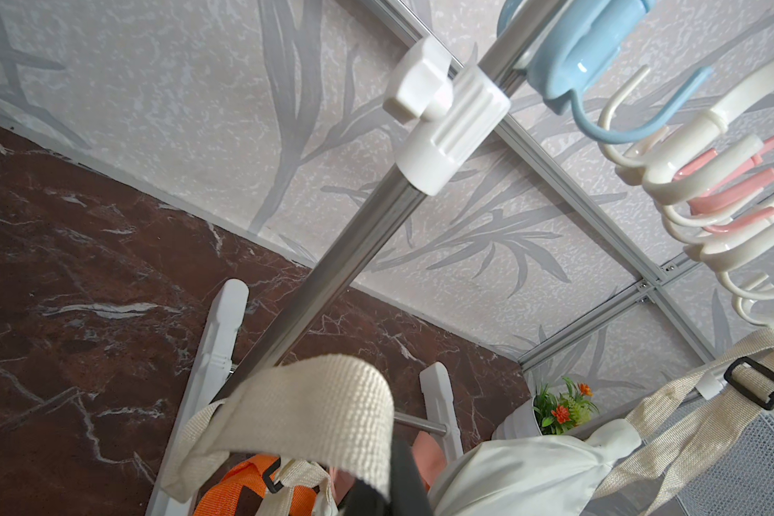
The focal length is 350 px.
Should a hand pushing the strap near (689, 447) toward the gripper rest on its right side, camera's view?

Yes

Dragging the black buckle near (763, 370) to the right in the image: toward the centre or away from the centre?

Away from the centre

